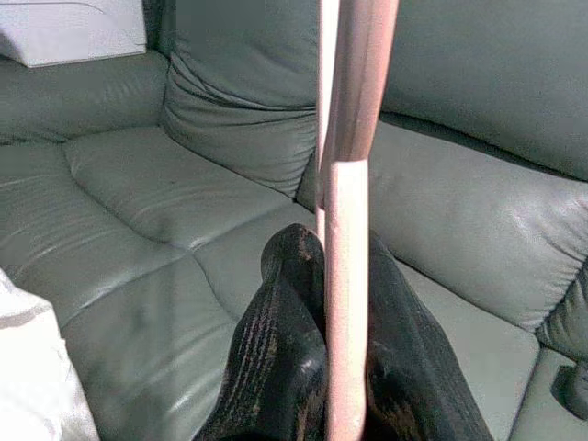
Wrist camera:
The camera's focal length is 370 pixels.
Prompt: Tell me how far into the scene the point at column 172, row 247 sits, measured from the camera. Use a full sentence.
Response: The point at column 172, row 247 sits 64.0 cm from the camera.

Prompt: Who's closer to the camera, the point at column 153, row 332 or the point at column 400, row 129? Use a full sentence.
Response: Of the point at column 153, row 332 and the point at column 400, row 129, nearest the camera position is the point at column 153, row 332.

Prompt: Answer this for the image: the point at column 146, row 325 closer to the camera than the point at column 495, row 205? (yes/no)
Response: Yes

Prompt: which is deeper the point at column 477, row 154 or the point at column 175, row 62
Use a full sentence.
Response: Measured from the camera, the farther of the point at column 477, row 154 and the point at column 175, row 62 is the point at column 175, row 62.

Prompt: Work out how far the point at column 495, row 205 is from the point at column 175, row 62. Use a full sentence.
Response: The distance from the point at column 495, row 205 to the point at column 175, row 62 is 79.4 cm.

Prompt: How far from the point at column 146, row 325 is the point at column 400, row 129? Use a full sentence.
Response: The actual distance between the point at column 400, row 129 and the point at column 146, row 325 is close to 54.7 cm.

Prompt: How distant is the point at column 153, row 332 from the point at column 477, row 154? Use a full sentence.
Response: A straight line from the point at column 477, row 154 to the point at column 153, row 332 would be 57.9 cm long.

